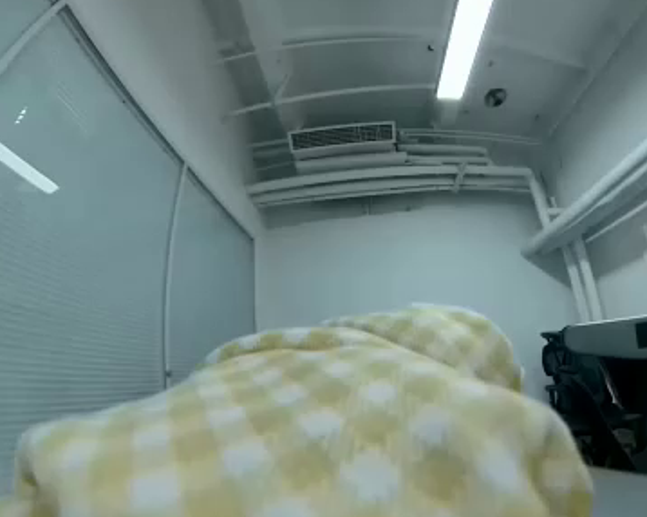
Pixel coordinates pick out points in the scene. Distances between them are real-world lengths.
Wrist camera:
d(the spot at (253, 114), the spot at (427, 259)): 2.14 meters
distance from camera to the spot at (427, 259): 2.46 meters
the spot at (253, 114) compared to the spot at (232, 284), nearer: the spot at (232, 284)
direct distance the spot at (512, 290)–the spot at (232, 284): 2.47 meters
